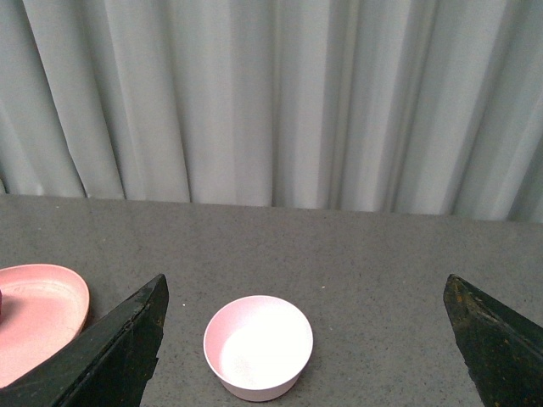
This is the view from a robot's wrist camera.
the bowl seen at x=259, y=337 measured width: 5 inches
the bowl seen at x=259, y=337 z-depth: 17 inches
